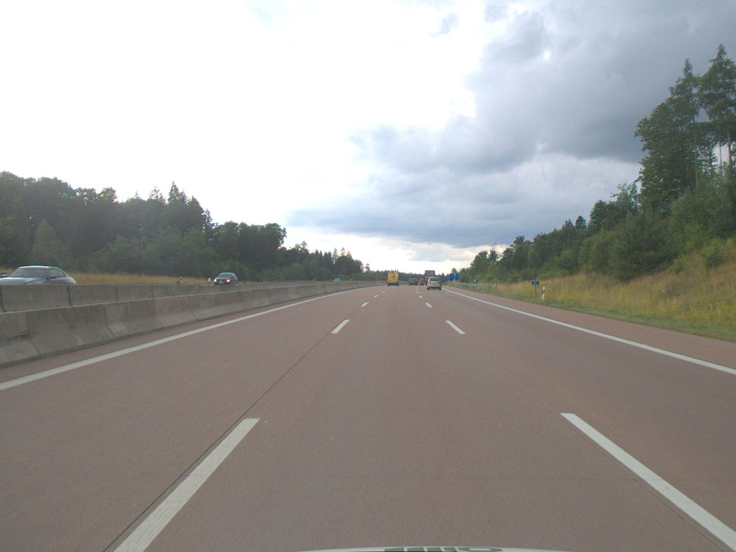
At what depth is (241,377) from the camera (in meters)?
11.2

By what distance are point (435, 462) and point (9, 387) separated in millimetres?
6653

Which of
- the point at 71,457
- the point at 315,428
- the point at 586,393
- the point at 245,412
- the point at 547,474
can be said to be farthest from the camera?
the point at 586,393

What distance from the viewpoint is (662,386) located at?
10.5m

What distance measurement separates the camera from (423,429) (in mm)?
7479

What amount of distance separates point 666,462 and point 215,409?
4.81 metres

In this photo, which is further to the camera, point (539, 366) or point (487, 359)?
point (487, 359)

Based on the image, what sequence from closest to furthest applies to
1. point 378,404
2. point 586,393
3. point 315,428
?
point 315,428 → point 378,404 → point 586,393

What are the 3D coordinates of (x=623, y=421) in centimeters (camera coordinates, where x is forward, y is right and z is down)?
(789, 275, 149)

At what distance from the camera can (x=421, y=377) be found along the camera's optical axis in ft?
36.8

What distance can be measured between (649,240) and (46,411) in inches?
1622

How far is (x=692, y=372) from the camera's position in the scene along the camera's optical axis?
39.3ft

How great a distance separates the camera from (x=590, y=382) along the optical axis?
10742 millimetres

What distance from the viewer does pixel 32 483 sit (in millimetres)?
5581

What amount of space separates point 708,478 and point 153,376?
8.06 meters

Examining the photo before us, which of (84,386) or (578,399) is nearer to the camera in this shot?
(578,399)

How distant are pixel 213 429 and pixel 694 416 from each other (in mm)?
5234

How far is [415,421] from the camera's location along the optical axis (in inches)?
307

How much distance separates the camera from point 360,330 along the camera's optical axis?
21.0 metres

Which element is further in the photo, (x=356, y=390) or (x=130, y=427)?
(x=356, y=390)

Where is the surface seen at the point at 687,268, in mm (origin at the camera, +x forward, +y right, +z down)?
(37740, 16553, -347)

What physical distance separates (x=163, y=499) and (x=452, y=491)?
6.62 ft

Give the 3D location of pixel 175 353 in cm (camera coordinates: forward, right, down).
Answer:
(1452, -370, 142)
